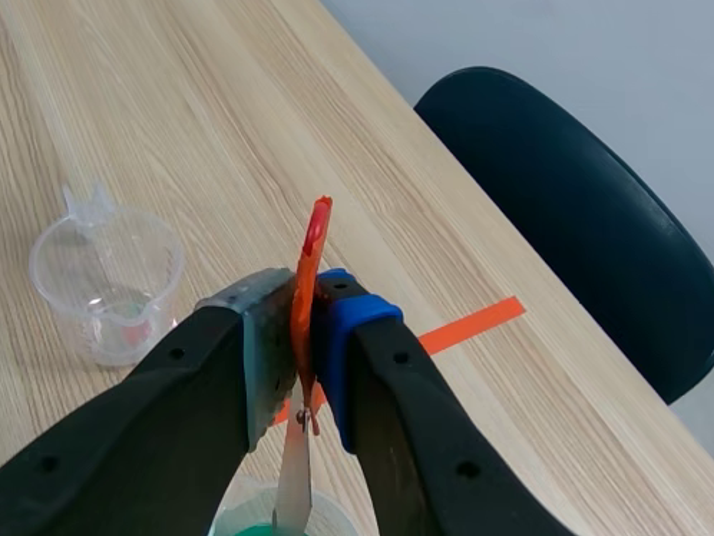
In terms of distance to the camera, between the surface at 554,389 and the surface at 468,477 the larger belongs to the surface at 554,389.
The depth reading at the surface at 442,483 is 63 mm.
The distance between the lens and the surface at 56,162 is 508 mm.
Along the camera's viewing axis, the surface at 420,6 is 869 mm out.
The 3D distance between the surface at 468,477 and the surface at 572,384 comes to 471 mm.
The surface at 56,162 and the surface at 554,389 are 488 mm apart.
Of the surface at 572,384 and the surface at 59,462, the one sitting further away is the surface at 572,384.
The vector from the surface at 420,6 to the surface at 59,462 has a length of 922 mm.
